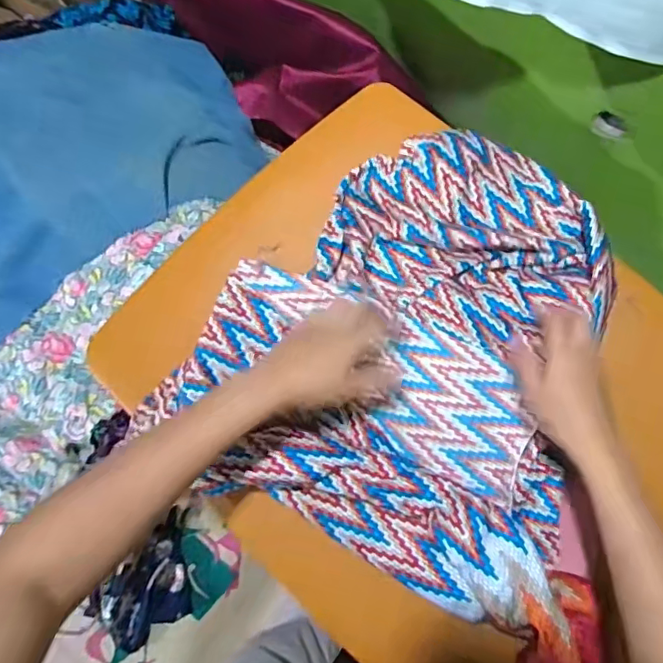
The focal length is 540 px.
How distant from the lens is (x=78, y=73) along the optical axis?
782 millimetres

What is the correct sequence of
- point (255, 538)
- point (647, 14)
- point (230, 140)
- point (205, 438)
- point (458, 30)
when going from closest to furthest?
point (205, 438) < point (647, 14) < point (230, 140) < point (458, 30) < point (255, 538)

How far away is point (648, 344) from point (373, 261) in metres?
0.385

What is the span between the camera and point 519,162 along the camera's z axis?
1.958 ft

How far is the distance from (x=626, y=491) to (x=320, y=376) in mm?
256

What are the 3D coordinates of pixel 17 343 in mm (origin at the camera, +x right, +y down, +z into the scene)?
(-374, 11, 733)

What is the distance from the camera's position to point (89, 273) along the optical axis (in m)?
0.734

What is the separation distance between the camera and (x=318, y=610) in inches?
48.09

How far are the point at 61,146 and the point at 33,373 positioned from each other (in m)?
0.296

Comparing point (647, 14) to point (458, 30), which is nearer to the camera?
point (647, 14)

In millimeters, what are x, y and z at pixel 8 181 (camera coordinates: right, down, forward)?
(-403, -195, 756)

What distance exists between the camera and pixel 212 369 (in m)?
0.571

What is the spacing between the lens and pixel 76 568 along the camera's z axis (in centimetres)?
35.7

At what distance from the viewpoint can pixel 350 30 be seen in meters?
1.124

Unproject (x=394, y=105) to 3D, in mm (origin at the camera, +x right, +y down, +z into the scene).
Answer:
(81, -280, 646)

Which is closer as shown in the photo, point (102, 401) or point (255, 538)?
point (102, 401)

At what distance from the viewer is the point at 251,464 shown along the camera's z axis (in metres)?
0.519

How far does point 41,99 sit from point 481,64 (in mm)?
770

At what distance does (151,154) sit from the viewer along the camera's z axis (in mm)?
770

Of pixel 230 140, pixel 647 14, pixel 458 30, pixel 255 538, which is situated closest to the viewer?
pixel 647 14

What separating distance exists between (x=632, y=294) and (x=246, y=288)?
49.0 centimetres

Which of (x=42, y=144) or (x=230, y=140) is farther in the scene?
(x=230, y=140)

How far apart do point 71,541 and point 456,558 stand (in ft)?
1.056
